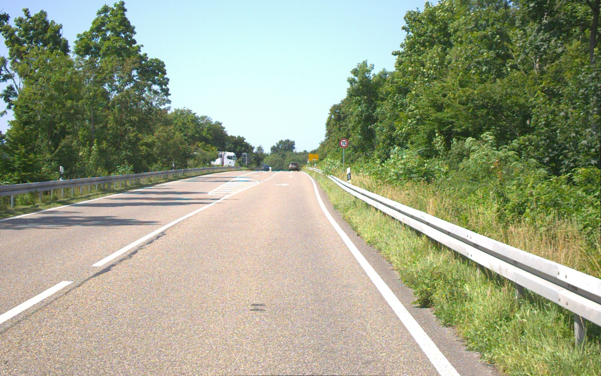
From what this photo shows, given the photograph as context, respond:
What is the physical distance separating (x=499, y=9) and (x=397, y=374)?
149 feet

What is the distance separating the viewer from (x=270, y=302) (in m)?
11.7

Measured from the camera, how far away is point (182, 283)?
13.3 metres

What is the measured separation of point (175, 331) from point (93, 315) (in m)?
1.28

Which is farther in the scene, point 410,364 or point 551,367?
point 410,364

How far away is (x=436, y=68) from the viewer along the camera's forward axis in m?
59.1

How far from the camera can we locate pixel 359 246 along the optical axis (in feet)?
62.8

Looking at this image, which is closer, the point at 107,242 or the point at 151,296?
the point at 151,296

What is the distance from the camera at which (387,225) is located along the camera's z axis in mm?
20743

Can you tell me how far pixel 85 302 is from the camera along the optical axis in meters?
11.5

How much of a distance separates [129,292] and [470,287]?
158 inches

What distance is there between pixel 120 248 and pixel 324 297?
690 centimetres

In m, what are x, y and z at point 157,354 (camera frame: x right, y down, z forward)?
(-1.12, 1.35, 8.58)

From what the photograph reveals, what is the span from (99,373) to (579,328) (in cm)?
361

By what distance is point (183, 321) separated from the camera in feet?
33.6

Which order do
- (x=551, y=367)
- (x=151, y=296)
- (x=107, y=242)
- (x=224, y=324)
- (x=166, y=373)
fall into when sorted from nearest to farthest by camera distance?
(x=551, y=367)
(x=166, y=373)
(x=224, y=324)
(x=151, y=296)
(x=107, y=242)

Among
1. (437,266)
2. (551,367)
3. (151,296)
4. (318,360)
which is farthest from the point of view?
(437,266)

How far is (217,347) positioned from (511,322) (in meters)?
2.52

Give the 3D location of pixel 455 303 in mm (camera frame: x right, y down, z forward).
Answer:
(1543, 1161, 10540)

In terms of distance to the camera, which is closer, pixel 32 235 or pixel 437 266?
pixel 437 266

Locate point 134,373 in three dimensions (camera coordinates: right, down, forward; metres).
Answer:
(-1.19, 1.36, 7.80)

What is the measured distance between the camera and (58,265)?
1524 cm

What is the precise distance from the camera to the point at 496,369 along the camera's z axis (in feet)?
26.1
